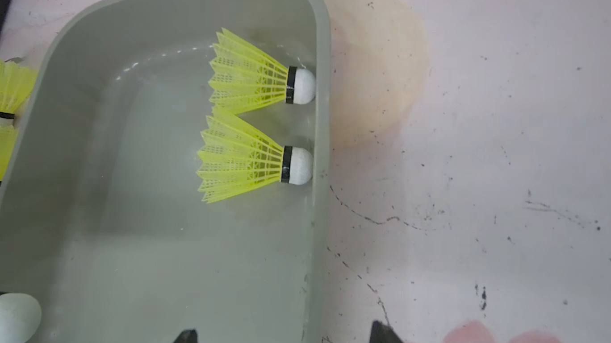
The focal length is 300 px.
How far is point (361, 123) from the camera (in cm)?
23.2
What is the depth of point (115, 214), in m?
0.273
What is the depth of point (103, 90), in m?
0.303
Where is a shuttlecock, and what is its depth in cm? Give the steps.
Position in the image: (251, 82)
Edge pixels: (210, 62), (294, 103)
Size in the image = √((294 − 210)² + (103 − 62)²) = 93 px
Actual size ≈ 6.7 cm
Depth = focal length × actual size ÷ size in the image = 300 × 6.7 ÷ 93 = 21.6 cm
